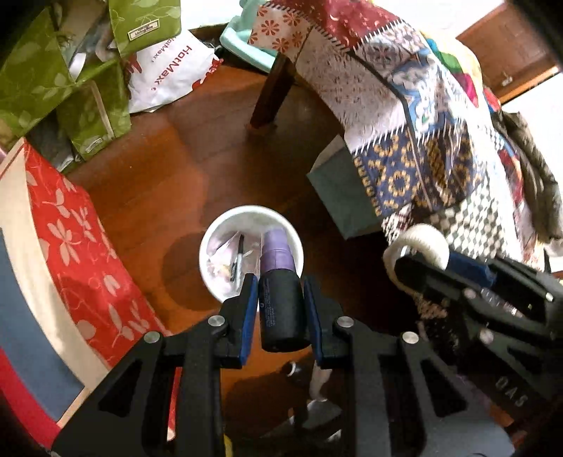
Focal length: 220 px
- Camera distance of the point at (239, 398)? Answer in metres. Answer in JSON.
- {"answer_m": 0.461}
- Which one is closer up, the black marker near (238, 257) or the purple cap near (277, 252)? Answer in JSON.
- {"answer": "purple cap"}
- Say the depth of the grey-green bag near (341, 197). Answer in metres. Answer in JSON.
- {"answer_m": 0.591}
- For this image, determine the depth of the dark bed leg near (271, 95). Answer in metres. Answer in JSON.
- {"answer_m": 0.475}
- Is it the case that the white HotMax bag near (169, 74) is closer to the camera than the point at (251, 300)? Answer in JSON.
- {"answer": false}
